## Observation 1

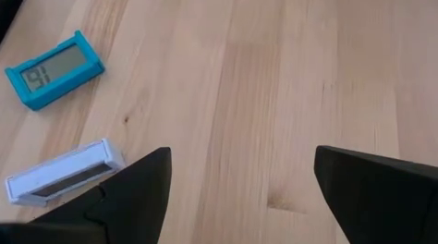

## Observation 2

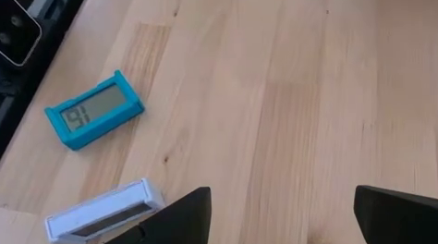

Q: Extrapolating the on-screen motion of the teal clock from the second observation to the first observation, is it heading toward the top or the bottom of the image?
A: the top
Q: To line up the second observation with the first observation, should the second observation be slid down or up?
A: up
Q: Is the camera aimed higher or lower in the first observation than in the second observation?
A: lower
